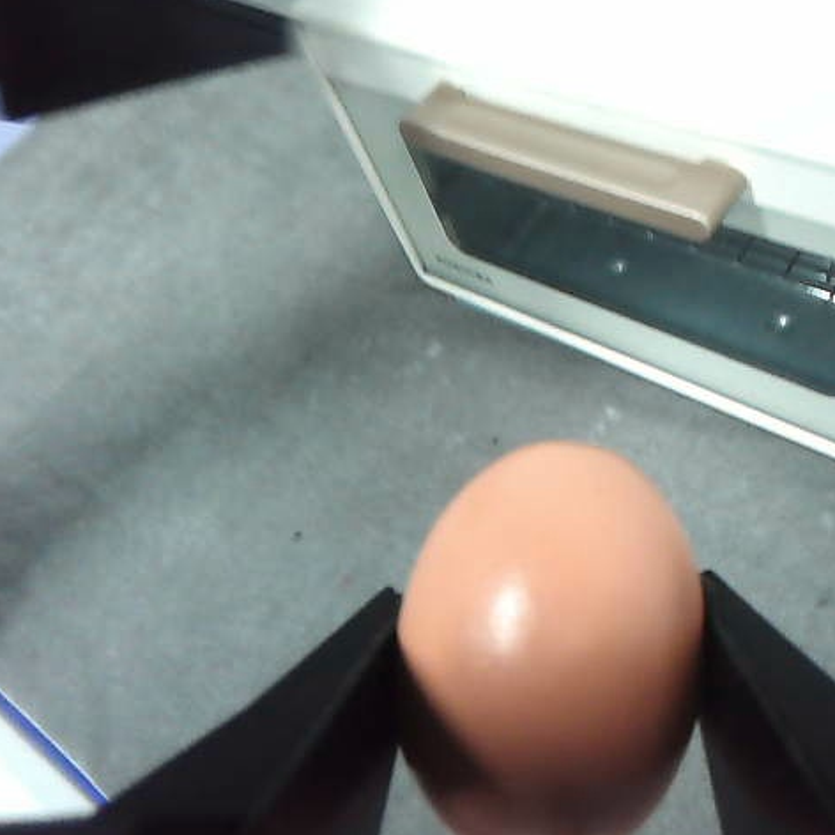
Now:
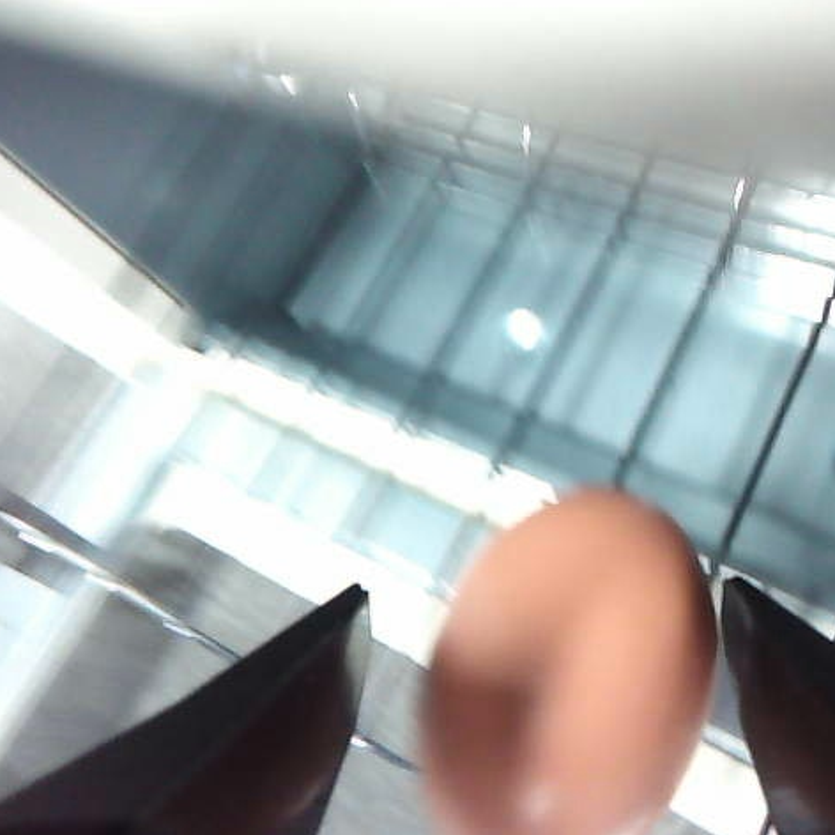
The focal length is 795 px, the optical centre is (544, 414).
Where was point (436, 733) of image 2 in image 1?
moved
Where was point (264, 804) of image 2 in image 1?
on the gripper
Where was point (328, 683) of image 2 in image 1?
on the gripper
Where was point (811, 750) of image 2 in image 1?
on the gripper
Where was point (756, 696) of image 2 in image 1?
on the gripper
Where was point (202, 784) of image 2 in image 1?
on the gripper
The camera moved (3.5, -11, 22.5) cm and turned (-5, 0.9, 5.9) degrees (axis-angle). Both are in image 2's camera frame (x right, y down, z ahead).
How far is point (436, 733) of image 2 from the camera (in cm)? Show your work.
In image 1: it moved, so can't triangulate
Depth ≈ 11.4 cm
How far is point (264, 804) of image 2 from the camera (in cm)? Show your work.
In image 1: it moves with the camera, so can't triangulate
Depth ≈ 8.6 cm
